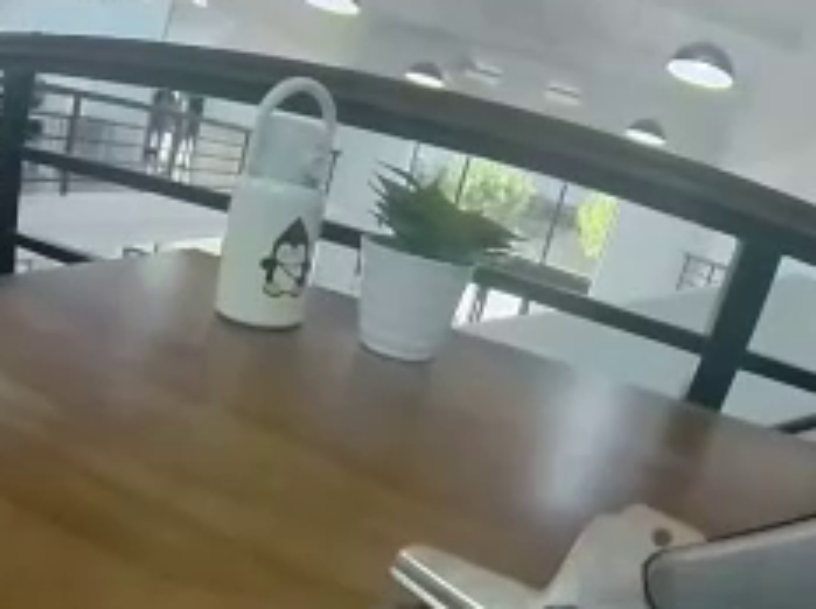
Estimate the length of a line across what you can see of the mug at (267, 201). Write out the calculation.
Real size: about 7.9 cm
Opposite edges: (231, 194), (324, 212)
Apparent size = sqrt((324 - 231)^2 + (212 - 194)^2) = 95 px
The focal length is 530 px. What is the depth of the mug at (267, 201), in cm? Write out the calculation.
Distance from the camera = focal length * real size / apparent size = 530 * 7.9 / 95 = 44.1 cm
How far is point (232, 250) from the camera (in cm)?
41.9
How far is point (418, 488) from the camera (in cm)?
28.5
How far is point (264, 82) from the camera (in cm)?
68.8
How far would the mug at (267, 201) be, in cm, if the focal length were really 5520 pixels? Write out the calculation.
Distance from the camera = focal length * real size / apparent size = 5520 * 7.9 / 95 = 459.0 cm
